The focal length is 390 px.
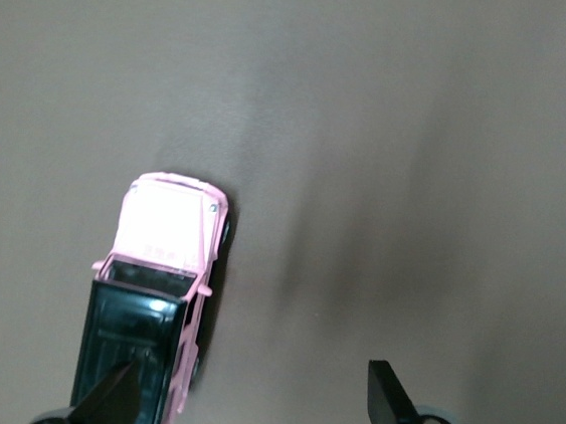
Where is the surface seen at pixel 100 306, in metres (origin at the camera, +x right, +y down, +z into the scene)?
(-0.080, 0.041, 0.167)

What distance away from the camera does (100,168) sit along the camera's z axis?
0.211m

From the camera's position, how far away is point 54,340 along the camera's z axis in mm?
217

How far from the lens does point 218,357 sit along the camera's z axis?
219mm

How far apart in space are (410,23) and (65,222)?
0.215 m

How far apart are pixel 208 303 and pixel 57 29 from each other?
168 mm

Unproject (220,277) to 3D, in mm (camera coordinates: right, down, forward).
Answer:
(-35, 37, 216)

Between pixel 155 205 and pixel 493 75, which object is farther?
pixel 493 75

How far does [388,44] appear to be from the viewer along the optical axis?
20.7 cm

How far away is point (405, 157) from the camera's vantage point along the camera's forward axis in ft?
0.694

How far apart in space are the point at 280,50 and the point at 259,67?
1.4cm

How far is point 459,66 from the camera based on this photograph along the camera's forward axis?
0.208m

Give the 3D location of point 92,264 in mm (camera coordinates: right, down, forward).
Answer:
(-105, 29, 213)

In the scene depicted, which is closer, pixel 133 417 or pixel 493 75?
pixel 133 417

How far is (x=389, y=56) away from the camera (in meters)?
0.208

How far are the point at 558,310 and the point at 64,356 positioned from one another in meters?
0.281

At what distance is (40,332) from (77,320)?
0.023 m

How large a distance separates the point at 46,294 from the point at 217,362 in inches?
4.08

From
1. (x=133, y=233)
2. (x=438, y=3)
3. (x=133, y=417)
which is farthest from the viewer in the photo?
(x=438, y=3)

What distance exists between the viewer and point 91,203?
21.3cm

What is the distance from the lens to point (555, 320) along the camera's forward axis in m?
0.218

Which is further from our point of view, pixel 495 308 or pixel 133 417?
pixel 495 308

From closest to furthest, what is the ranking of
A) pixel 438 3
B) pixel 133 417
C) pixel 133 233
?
pixel 133 417 → pixel 133 233 → pixel 438 3
